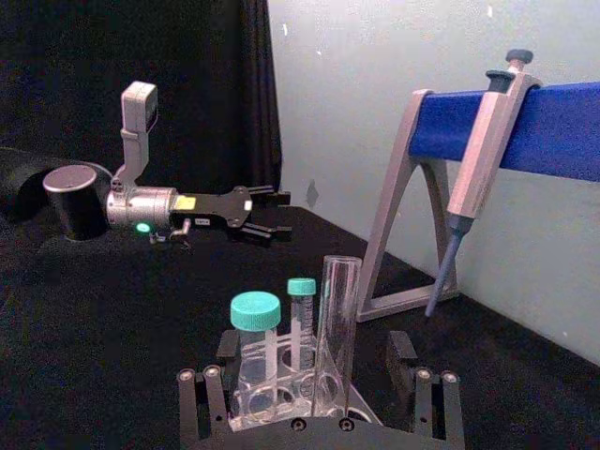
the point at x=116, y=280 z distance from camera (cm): 58.1
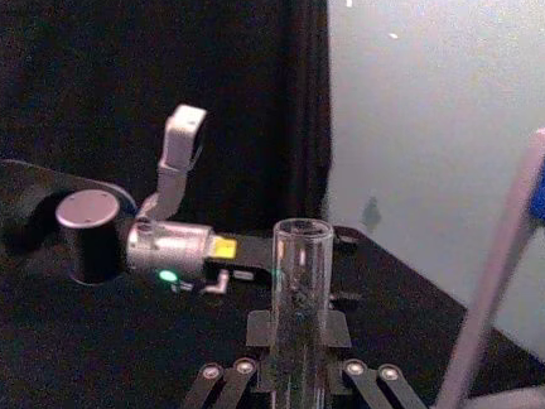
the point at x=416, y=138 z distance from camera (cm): 77.7
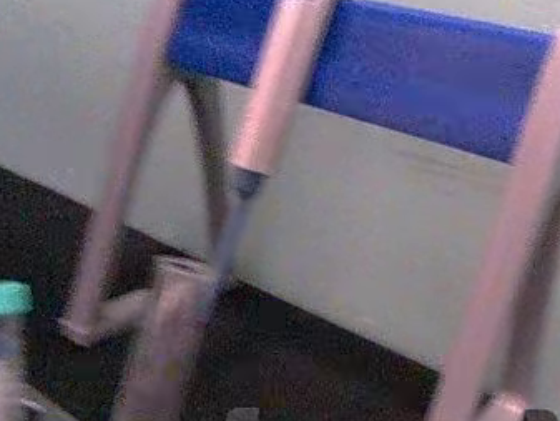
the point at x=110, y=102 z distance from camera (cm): 70.0
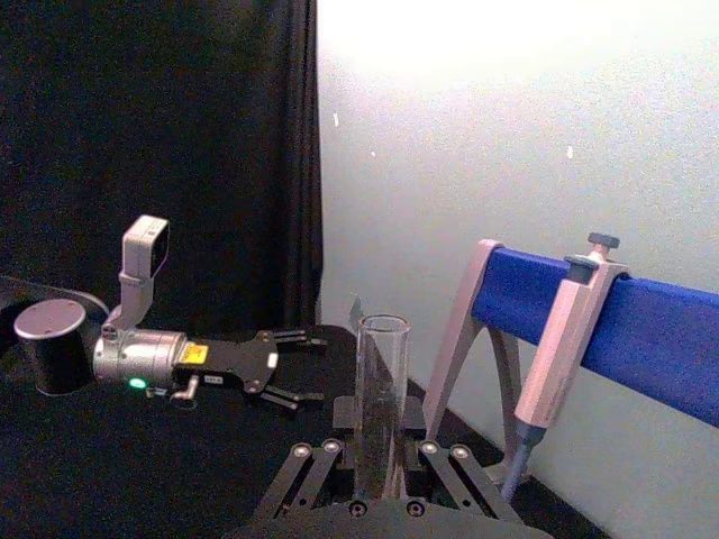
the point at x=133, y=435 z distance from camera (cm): 54.4
